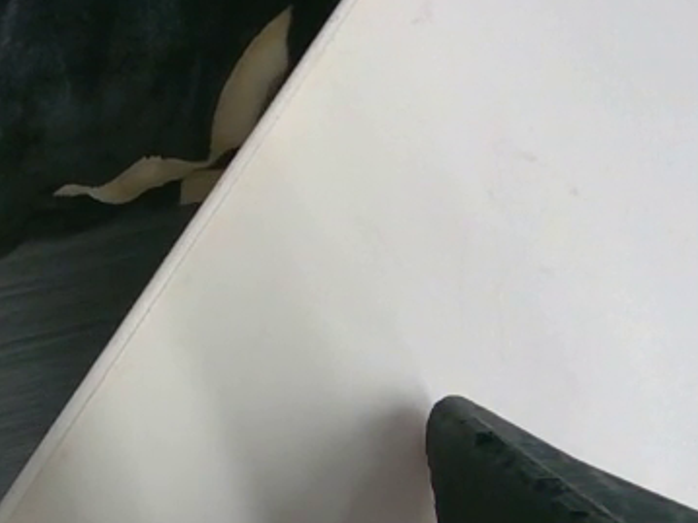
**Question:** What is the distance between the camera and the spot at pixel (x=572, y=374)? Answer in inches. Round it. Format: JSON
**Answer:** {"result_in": 7}

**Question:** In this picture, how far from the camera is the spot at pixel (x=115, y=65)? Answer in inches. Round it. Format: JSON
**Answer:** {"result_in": 11}

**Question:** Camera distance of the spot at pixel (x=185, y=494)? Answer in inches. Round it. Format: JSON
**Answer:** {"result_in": 5}

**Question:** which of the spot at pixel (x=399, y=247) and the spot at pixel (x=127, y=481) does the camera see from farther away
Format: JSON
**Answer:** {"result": "spot at pixel (x=399, y=247)"}

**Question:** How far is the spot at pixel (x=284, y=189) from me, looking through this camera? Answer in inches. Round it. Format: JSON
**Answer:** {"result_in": 6}

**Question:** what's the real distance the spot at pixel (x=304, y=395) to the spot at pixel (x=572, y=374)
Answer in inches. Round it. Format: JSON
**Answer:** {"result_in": 2}

